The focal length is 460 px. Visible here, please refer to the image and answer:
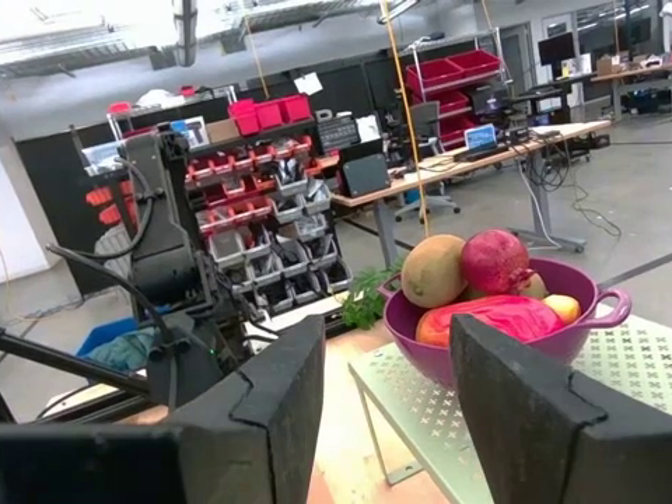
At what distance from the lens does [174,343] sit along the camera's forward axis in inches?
15.92

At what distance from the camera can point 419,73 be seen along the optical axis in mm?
4795

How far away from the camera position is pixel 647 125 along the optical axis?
18.641ft

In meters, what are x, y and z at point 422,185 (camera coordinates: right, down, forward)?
(0.465, -0.358, 2.447)

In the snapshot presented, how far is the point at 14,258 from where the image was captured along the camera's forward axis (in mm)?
4759

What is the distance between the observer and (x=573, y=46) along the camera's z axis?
487.5cm

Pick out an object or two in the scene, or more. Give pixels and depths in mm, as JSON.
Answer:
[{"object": "purple handled bowl", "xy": [422, 352], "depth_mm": 297}]

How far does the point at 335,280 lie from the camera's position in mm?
2625

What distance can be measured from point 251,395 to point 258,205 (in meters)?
2.383

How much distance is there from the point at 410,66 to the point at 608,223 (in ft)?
8.994

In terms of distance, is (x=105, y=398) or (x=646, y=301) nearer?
(x=105, y=398)

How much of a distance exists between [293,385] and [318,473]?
1.638 ft

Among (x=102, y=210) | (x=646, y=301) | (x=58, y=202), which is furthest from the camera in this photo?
(x=58, y=202)

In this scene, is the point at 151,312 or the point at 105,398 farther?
the point at 105,398

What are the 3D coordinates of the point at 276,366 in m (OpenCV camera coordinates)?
(-0.010, 0.019, 0.076)

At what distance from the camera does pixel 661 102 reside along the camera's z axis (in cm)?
573.4

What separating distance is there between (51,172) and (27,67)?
167.3 cm

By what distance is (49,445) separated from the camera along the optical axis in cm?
3.5
